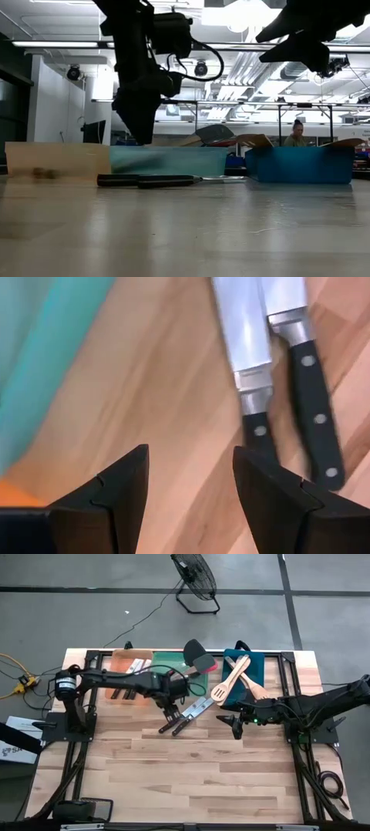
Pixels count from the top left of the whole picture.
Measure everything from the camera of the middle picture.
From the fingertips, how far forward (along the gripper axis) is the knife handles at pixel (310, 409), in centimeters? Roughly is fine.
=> 5
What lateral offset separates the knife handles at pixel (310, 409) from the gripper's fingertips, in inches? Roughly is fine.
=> right: 3
